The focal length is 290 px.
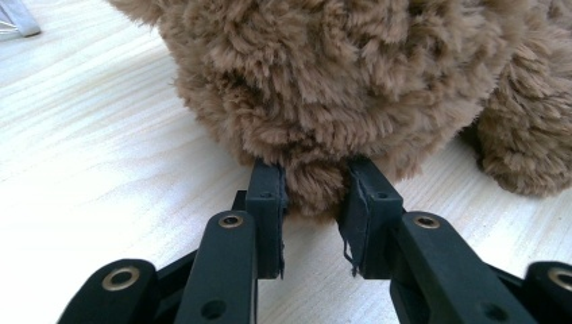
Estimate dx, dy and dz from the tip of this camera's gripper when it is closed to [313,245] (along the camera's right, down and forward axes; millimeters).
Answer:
(3, 30, 18)

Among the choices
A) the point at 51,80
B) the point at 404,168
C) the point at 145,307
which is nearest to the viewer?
the point at 145,307

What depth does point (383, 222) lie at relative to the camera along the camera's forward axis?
0.075 metres

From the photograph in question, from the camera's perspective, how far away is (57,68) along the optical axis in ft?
0.572

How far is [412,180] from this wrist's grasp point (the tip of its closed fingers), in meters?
0.074

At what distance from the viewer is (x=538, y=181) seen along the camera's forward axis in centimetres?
14.9

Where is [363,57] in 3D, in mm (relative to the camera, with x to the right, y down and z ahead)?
(22, -29, 82)

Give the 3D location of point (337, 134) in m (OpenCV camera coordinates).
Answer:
(0.014, -0.008, 0.081)

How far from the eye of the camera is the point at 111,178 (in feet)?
0.452

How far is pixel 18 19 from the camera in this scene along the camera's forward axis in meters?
0.181

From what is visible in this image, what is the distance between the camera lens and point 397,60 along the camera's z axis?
0.277 ft

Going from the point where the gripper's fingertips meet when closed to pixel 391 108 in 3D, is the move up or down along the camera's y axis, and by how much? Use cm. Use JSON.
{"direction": "up", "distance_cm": 2.2}

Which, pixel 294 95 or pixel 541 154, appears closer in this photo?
pixel 294 95

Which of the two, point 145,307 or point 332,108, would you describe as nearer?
point 145,307

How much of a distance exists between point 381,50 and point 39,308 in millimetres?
146

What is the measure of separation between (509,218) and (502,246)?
0.063 ft

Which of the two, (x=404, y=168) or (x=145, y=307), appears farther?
(x=404, y=168)

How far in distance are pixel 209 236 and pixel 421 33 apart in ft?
0.252

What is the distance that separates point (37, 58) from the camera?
177mm

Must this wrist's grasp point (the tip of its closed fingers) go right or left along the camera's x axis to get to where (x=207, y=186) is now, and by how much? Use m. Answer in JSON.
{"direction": "left", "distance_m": 0.048}

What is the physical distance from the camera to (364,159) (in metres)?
0.091

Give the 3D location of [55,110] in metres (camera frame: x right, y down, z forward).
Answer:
(-0.124, -0.028, 0.157)

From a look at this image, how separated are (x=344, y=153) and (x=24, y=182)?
144 millimetres

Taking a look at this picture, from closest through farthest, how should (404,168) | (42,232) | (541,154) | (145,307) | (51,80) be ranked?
(145,307) < (404,168) < (42,232) < (541,154) < (51,80)

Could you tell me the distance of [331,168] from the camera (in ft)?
0.294

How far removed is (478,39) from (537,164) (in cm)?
10.5

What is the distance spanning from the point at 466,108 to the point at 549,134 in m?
0.090
